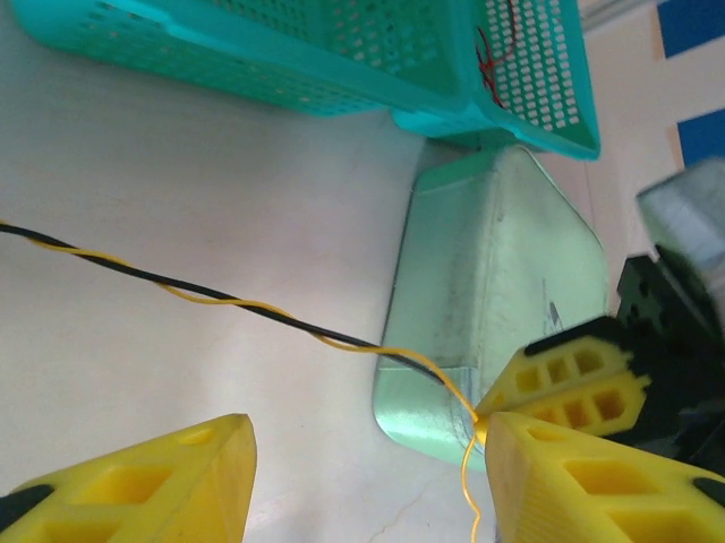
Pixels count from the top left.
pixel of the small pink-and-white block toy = Not visible
